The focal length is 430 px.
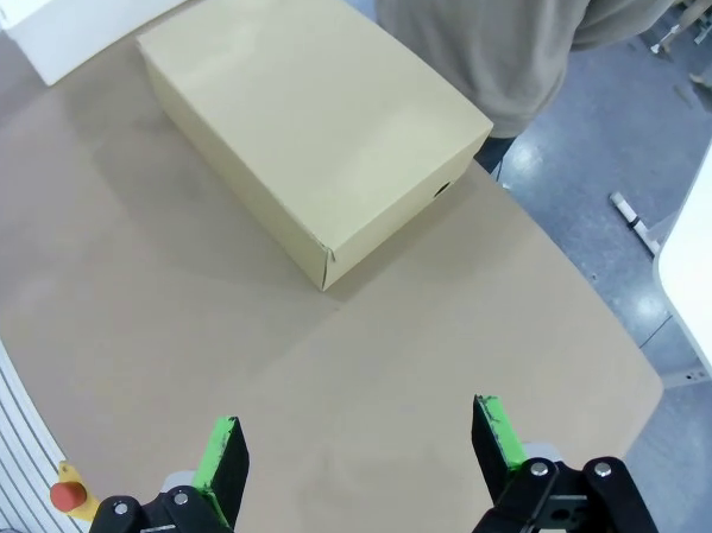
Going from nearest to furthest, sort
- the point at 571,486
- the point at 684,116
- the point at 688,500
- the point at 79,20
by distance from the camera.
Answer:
the point at 571,486
the point at 79,20
the point at 688,500
the point at 684,116

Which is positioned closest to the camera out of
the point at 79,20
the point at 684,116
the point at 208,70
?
the point at 208,70

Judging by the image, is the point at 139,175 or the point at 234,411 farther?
the point at 139,175

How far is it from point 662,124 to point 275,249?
2432 mm

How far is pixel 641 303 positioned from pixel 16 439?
1985 mm

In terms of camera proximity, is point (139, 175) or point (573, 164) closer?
point (139, 175)

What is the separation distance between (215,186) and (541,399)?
44.3 centimetres

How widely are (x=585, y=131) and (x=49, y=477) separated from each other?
2.215 meters

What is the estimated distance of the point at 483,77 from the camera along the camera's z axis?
57.7 centimetres

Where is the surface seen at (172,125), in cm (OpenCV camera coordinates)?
(-23.2, -18.0, 49.4)

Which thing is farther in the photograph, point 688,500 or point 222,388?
point 688,500

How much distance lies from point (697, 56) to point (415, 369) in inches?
143.07

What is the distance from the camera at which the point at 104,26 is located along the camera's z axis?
491 millimetres

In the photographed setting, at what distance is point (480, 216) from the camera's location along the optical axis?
500 mm

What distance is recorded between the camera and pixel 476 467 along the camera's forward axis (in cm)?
40.8

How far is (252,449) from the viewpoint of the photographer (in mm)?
391

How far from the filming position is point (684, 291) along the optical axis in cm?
51.0

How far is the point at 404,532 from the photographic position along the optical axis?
1.244ft

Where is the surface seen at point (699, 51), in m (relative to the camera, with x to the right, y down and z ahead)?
(2.748, -1.743, 2.329)

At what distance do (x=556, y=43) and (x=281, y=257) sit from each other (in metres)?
0.453

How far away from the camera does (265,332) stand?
0.429 m

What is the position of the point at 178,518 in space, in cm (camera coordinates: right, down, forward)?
(-4.3, 6.1, 8.6)

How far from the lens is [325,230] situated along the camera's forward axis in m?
0.341
